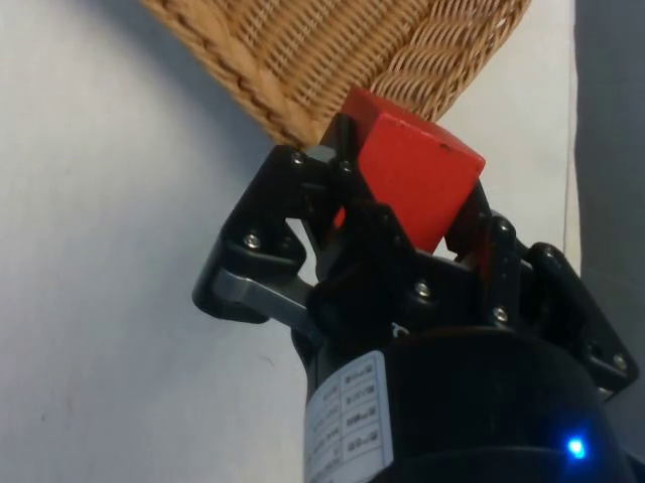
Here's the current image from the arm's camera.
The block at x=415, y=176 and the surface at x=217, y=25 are 17.5 cm apart.
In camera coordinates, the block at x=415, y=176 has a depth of 21.8 cm.
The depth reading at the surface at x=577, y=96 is 48.2 cm.
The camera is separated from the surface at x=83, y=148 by 35.8 cm.
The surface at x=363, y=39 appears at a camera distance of 39.3 cm.
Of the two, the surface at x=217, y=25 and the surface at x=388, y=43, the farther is the surface at x=388, y=43.
